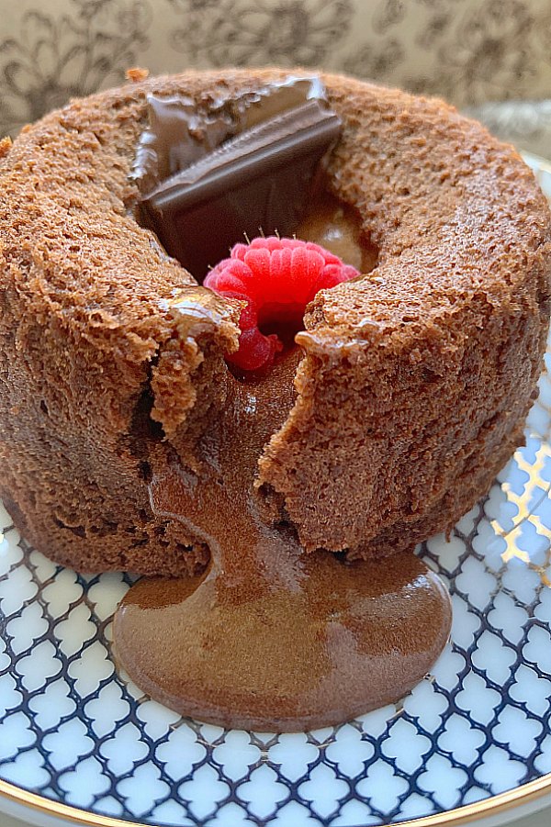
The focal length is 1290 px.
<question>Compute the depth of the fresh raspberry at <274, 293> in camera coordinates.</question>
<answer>6.6 inches</answer>
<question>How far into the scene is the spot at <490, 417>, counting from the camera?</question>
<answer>6.7 inches</answer>
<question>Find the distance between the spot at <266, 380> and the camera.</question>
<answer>6.6 inches</answer>
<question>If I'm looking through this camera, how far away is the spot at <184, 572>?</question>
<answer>6.7 inches</answer>
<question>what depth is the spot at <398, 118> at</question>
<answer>7.5 inches</answer>
